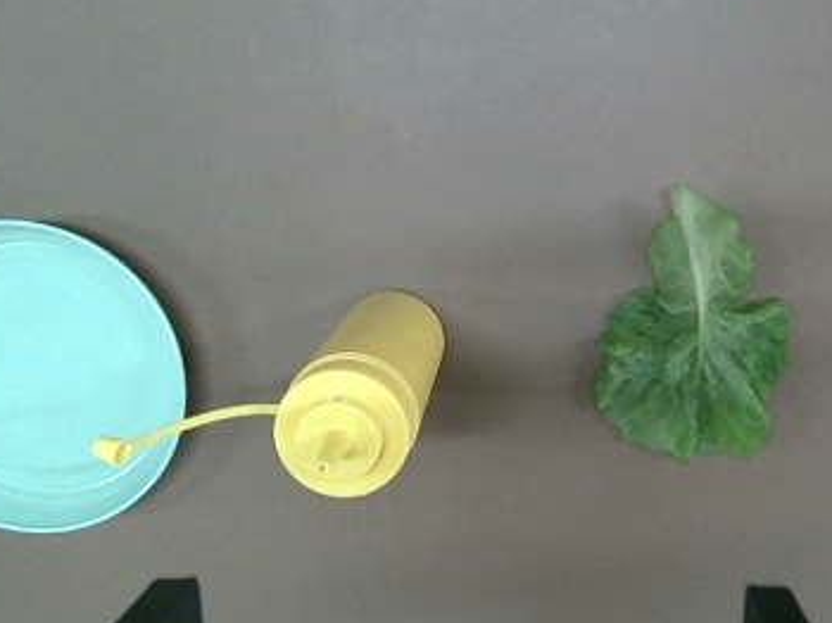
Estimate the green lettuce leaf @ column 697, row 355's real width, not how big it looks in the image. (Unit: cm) 10.8 cm
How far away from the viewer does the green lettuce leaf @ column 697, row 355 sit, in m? 0.554 m
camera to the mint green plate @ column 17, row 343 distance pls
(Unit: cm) 57.2 cm
